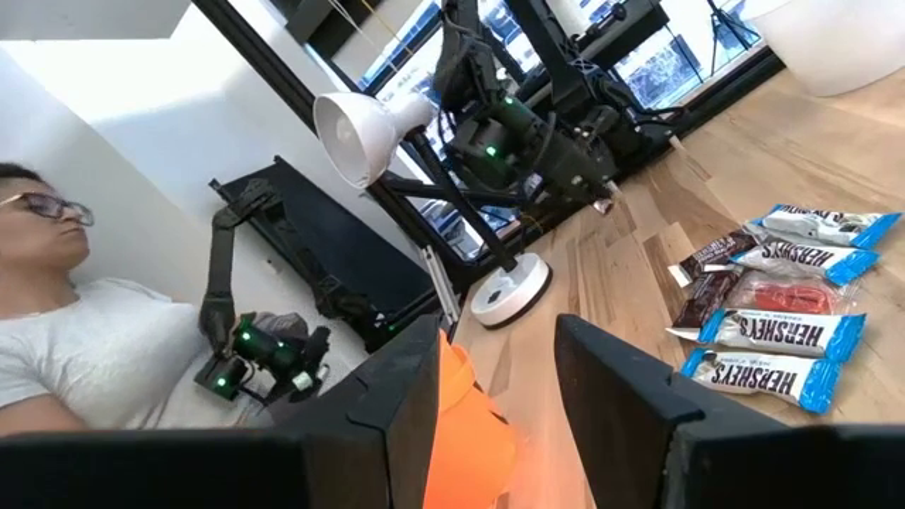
Compared with the jaws, is the dark brown candy bar seen at column 714, row 284 on the left or the right?
Answer:
Aligning the TCP with the dark brown candy bar seen at column 714, row 284 requires a shift to the right.
Say the depth of the dark brown candy bar seen at column 714, row 284.
Answer:
The depth of the dark brown candy bar seen at column 714, row 284 is 37.0 cm.
